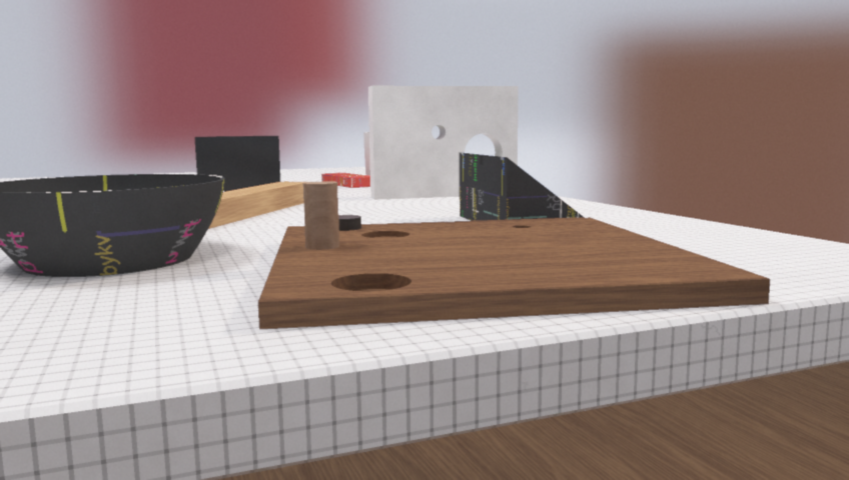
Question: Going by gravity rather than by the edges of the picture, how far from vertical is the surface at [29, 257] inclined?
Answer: 33°

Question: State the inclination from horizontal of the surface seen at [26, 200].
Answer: 81°

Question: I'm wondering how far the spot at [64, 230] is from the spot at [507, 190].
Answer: 10.4 inches

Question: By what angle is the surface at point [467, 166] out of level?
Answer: 90°

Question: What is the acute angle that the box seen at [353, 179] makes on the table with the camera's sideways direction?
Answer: 60°

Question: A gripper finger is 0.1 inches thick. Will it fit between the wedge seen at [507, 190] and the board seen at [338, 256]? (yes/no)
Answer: yes

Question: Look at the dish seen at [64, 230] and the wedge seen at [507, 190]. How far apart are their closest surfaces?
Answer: 7.1 inches

